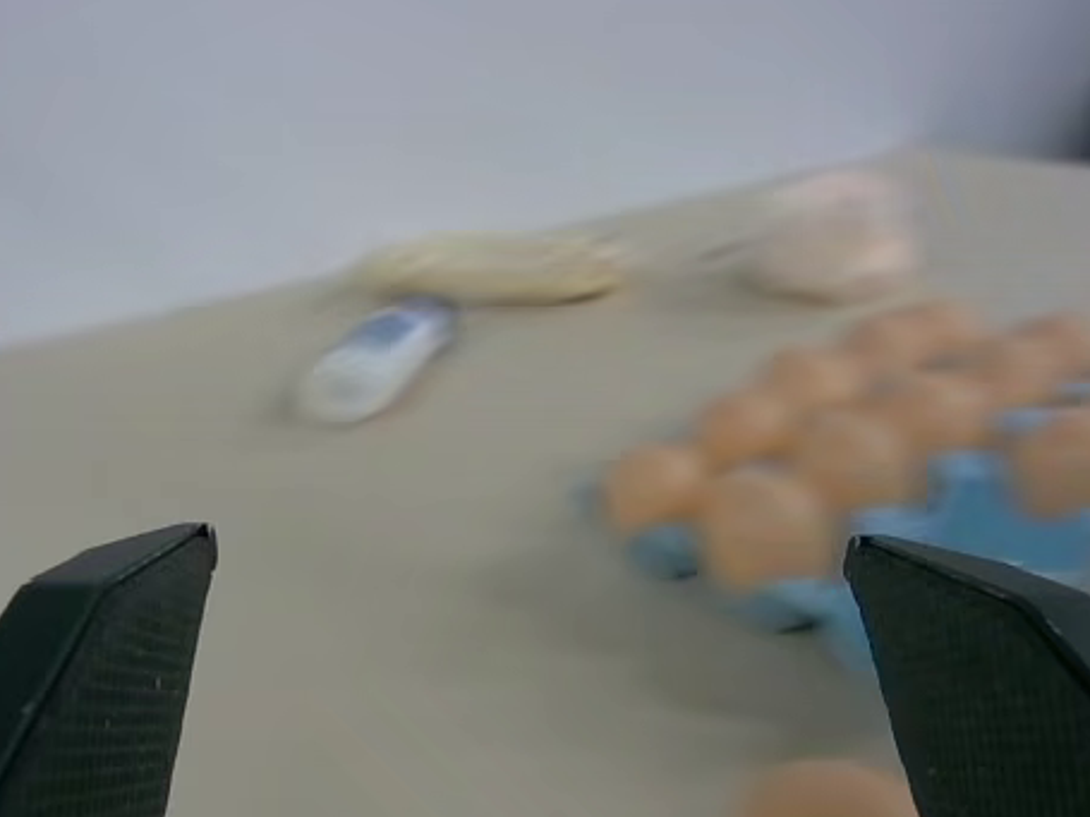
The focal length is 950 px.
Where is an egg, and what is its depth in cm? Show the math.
Location: (650, 487)
Endpoints: (603, 497), (708, 473)
Size in the image = sqrt((708 - 603)^2 + (497 - 473)^2) = 108 px
Real size: about 3.5 cm
Depth = focal length * real size / size in the image = 950 * 3.5 / 108 = 30.8 cm
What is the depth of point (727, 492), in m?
0.28
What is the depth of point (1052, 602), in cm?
7.4
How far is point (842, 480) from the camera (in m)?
0.30
